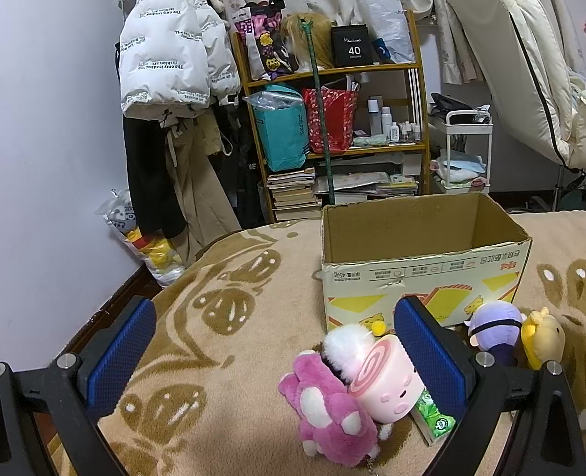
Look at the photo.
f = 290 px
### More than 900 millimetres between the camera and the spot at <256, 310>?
Nope.

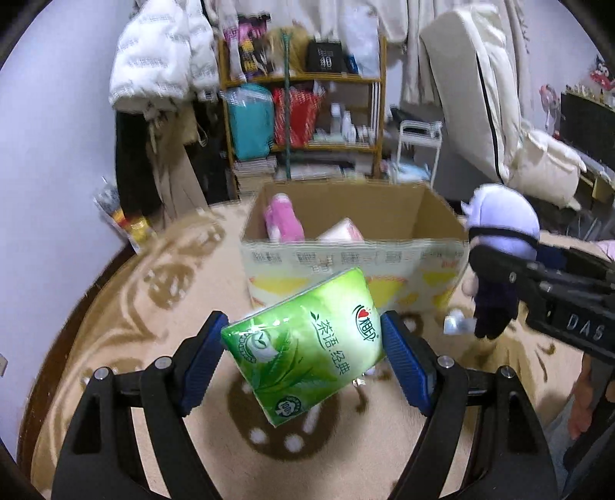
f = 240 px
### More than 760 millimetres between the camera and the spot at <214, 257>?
Nope.

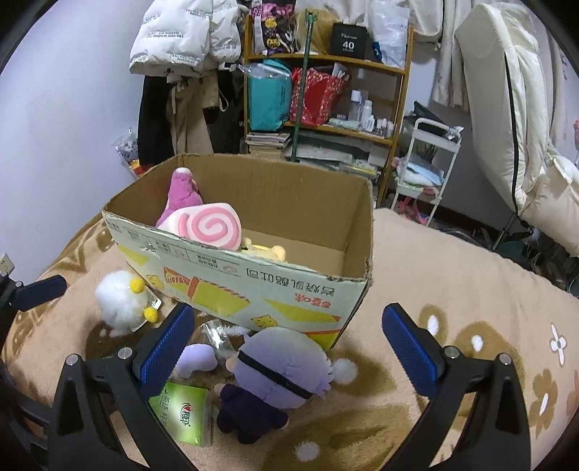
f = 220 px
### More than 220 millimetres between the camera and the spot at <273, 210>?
Yep.

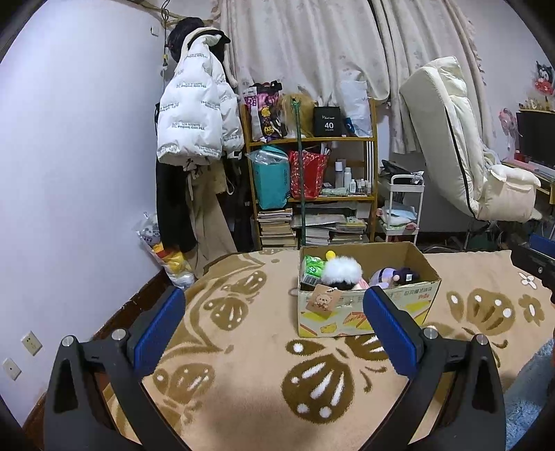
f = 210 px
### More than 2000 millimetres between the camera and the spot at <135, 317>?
Nope.

